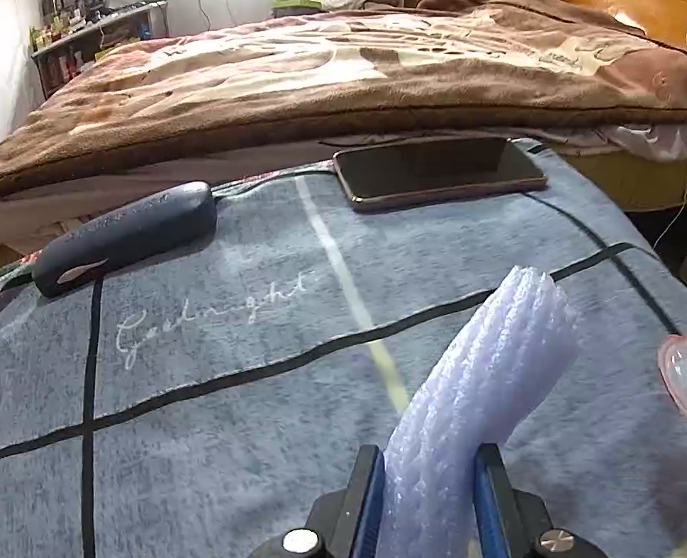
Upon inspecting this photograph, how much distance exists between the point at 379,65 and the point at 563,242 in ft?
2.44

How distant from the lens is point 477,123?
2.119 feet

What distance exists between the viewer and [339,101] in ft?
2.01

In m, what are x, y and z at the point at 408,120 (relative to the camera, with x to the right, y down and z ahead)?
(0.088, -0.238, 0.618)

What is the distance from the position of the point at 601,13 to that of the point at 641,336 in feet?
5.23

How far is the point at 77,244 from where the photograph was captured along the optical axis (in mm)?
267

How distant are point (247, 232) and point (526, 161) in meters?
0.23

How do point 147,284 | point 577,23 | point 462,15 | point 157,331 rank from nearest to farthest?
point 157,331 < point 147,284 < point 577,23 < point 462,15

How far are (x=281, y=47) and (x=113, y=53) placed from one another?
0.87 m

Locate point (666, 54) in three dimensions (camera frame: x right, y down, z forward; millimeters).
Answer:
(767, -626, 787)

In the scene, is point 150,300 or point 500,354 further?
point 150,300

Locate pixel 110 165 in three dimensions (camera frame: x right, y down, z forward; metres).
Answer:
(-0.325, -0.164, 0.529)

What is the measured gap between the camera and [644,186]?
2.415 ft

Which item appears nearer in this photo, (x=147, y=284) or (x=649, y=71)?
(x=147, y=284)

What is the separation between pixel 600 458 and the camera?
14.7 cm

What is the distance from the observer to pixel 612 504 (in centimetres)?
13.1

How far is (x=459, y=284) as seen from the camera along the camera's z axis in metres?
0.23

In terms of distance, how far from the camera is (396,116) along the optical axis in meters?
0.61

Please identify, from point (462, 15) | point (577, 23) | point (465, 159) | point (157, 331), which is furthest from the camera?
point (462, 15)

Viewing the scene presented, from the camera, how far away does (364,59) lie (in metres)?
0.89

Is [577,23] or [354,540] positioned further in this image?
[577,23]

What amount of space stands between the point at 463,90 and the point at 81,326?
2.127ft

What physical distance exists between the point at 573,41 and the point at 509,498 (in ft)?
4.49
